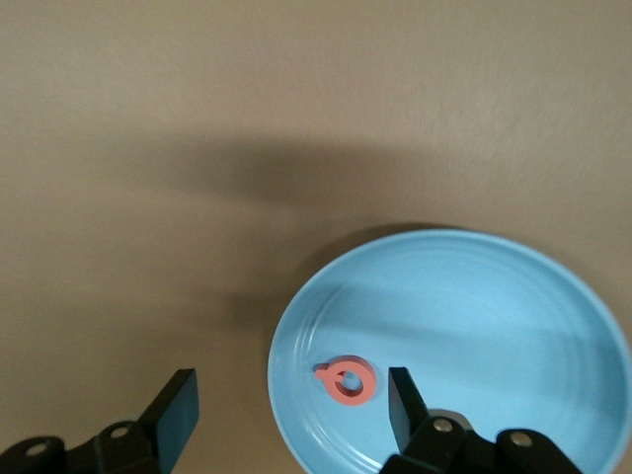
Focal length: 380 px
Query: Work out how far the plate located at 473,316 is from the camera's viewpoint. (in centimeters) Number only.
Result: 22.1
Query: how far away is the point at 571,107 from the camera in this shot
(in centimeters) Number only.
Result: 19.1
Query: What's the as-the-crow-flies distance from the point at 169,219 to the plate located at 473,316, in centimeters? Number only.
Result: 19.7
